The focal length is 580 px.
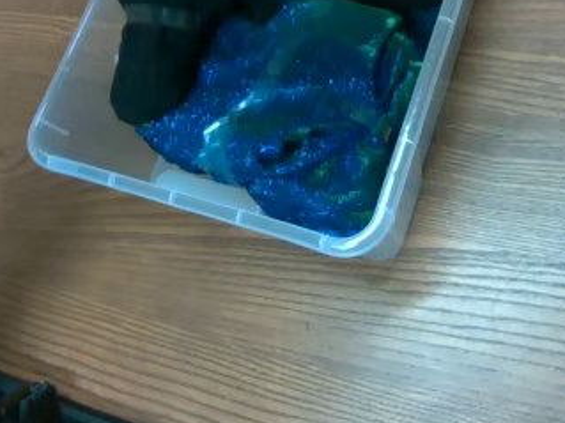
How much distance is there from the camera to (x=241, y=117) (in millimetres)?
385

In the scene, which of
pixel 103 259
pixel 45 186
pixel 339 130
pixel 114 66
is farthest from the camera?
pixel 45 186

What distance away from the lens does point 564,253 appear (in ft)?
1.306

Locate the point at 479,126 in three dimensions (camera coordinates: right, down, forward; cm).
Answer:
(15.7, -6.8, 44.6)

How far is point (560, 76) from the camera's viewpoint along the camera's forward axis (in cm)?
43.3

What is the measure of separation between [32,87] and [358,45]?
401 mm

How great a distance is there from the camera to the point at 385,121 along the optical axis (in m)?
0.379

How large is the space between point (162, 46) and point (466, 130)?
24.0cm

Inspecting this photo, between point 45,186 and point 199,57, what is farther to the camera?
point 45,186

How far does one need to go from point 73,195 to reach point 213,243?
0.545ft

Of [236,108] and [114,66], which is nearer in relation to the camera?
[236,108]

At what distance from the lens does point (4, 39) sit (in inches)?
26.60

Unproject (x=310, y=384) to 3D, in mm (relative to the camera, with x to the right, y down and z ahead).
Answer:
(23, 133, 441)

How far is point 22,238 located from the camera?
1.922ft

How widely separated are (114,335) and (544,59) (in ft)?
1.412

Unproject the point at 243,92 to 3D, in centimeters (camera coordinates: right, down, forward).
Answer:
(-2.5, -8.1, 39.4)

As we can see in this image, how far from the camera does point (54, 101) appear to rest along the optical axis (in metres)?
0.434

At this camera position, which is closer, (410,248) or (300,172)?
(300,172)

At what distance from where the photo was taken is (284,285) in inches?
18.54

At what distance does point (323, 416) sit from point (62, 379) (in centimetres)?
24.3

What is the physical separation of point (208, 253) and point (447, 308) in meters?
0.208

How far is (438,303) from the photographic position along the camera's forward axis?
1.384 feet

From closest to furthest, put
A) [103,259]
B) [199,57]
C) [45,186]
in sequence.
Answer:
[199,57] → [103,259] → [45,186]
